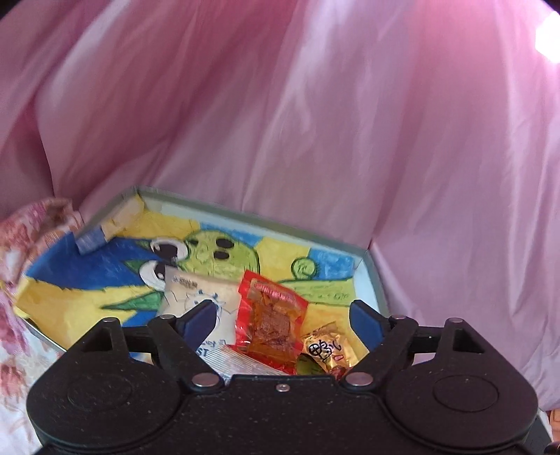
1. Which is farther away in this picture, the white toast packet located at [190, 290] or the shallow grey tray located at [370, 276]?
The shallow grey tray, by depth.
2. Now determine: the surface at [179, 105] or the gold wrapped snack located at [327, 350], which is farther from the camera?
The surface at [179, 105] is farther.
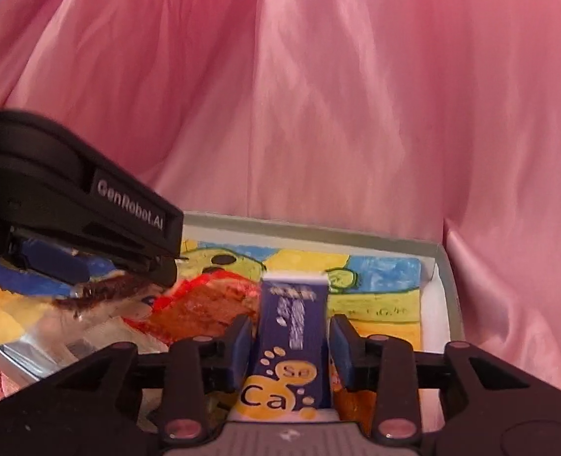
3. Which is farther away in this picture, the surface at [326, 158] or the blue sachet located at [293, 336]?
The surface at [326, 158], by depth.
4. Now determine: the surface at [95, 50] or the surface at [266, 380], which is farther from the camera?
The surface at [95, 50] is farther.
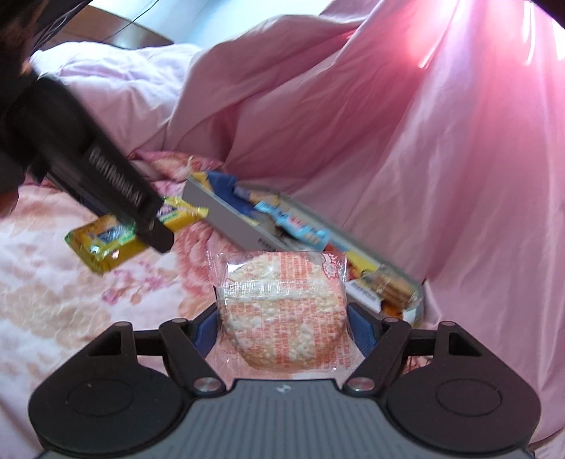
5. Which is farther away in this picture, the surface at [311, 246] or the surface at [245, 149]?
The surface at [245, 149], by depth.
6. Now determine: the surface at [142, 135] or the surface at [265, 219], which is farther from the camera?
The surface at [142, 135] is farther.
